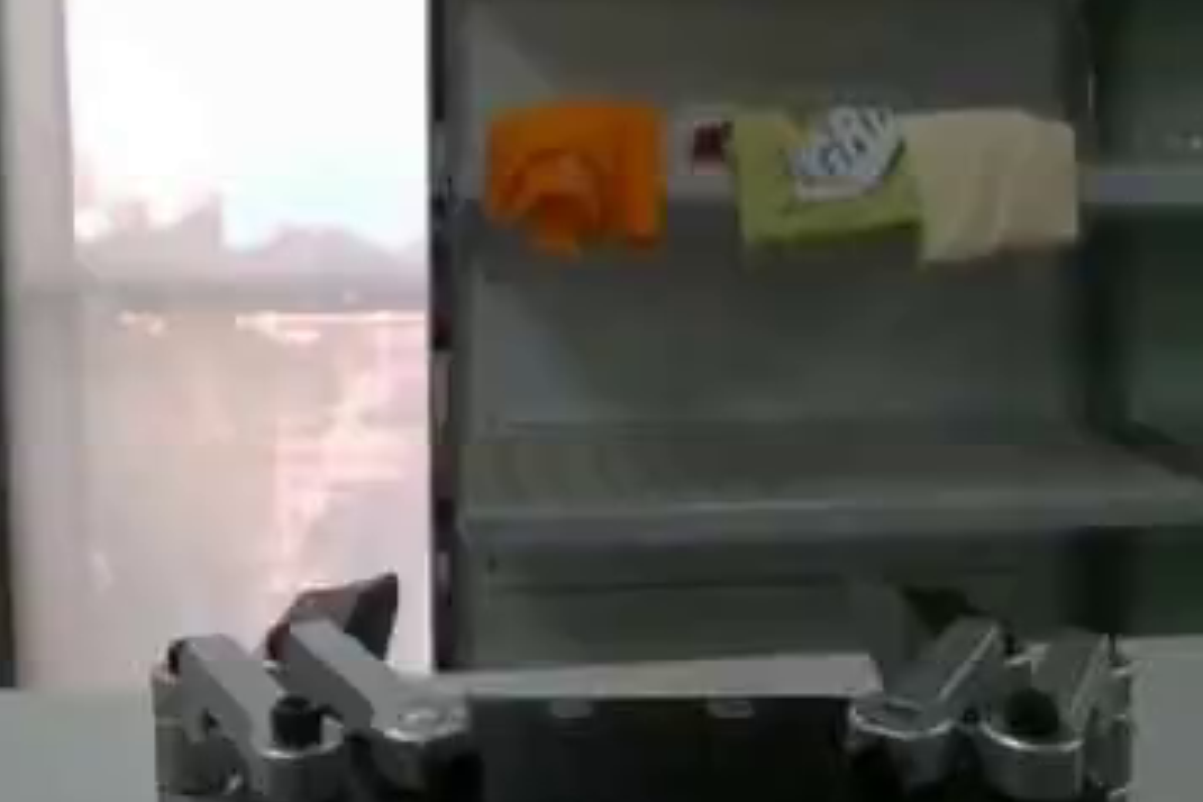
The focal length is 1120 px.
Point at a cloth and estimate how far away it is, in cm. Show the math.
Position in the image: (571, 149)
Edge pixels: (486, 178), (662, 178)
Apparent size = 662 − 486 = 176 px
True size ≈ 17.9 cm
Distance = focal length × true size ÷ apparent size = 1120 × 17.9 ÷ 176 = 113.9 cm
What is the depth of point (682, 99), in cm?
154.8
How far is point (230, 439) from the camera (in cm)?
171.5
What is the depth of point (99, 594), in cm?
173.4
